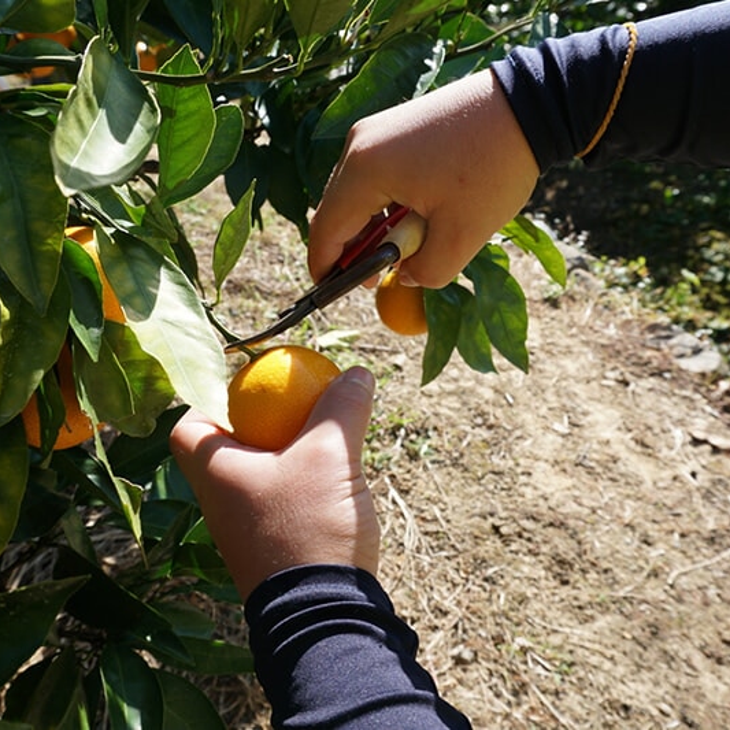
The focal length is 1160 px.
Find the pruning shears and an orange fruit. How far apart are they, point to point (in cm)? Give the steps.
Pruning shears: at (351, 267), depth ≈ 67.1 cm
Orange fruit: at (277, 395), depth ≈ 64.5 cm
Gap in the image plane ≈ 8.4 cm
Depth gap = 67.1 − 64.5 = 2.6 cm
Total distance = √(gap in the image plane² + depth gap²) = √(8.4² + 2.6²) = 8.8 cm
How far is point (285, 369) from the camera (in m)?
0.65
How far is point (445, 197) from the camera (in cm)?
67.9
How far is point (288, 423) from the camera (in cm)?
65.3
